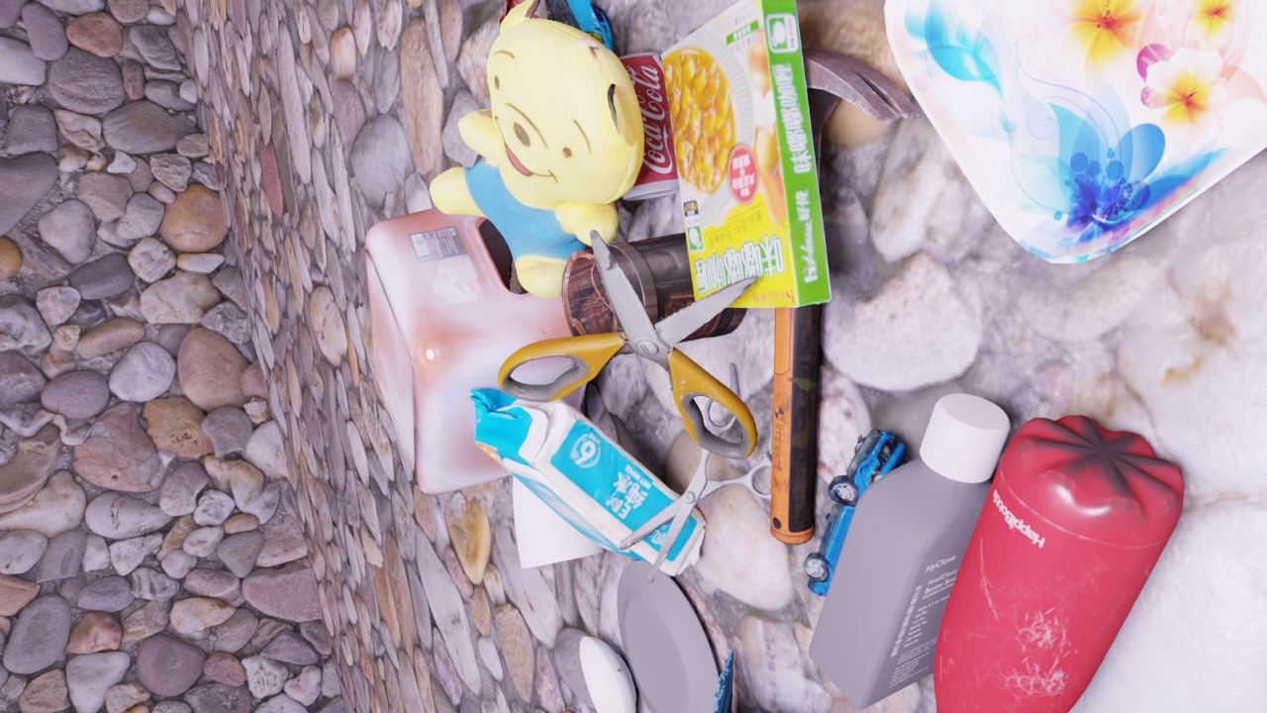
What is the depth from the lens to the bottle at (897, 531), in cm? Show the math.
Edge pixels: (958, 392), (857, 706)
Physical size across the view ≈ 17.6 cm
Size in the image = √((958 − 857)² + (706 − 392)²) = 330 px
Focal length ≈ 910 px
Distance = focal length × physical size / size in the image = 910 × 17.6 / 330 = 48.5 cm
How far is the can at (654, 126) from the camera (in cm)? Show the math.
Edge pixels: (648, 53), (651, 198)
Physical size across the view ≈ 10.5 cm
Size in the image = √((651 − 648)² + (198 − 53)²) = 145 px
Distance = focal length × physical size / size in the image = 910 × 10.5 / 145 = 65.9 cm
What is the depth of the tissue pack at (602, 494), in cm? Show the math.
Edge pixels: (477, 388), (691, 565)
Physical size across the view ≈ 22.3 cm
Size in the image = √((691 − 477)² + (565 − 388)²) = 278 px
Distance = focal length × physical size / size in the image = 910 × 22.3 / 278 = 73.0 cm
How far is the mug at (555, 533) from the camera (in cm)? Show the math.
Edge pixels: (512, 478), (601, 552)
Physical size across the view ≈ 11.6 cm
Size in the image = √((601 − 512)² + (552 − 478)²) = 116 px
Distance = focal length × physical size / size in the image = 910 × 11.6 / 116 = 91.0 cm
